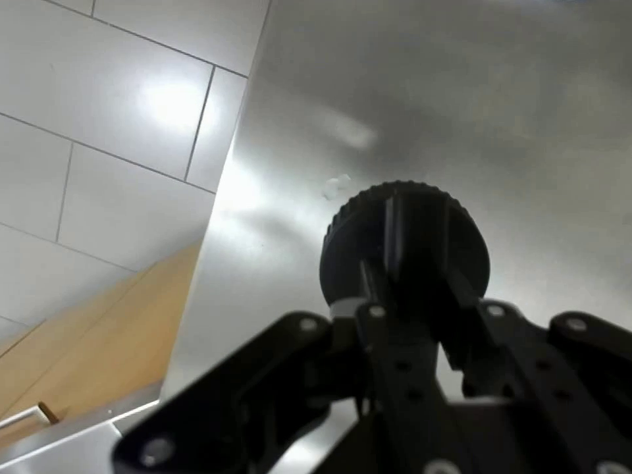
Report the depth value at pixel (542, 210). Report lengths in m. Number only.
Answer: 0.322
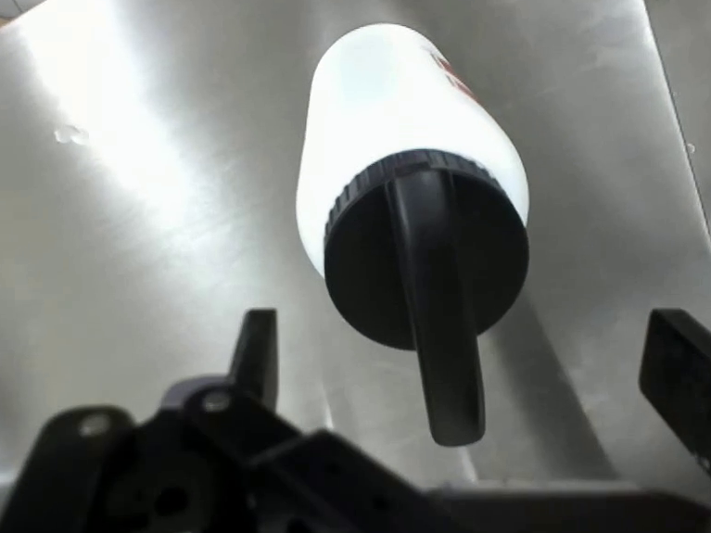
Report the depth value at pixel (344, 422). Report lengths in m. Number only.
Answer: 0.569
